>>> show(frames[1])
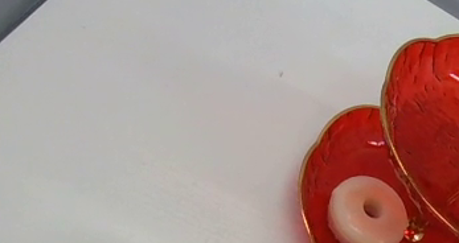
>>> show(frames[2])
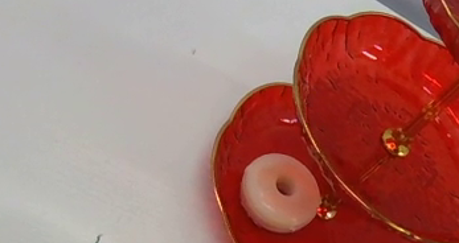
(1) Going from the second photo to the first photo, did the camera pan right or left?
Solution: Left
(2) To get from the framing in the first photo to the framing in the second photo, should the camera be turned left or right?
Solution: Right
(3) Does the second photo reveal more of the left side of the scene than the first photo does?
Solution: No
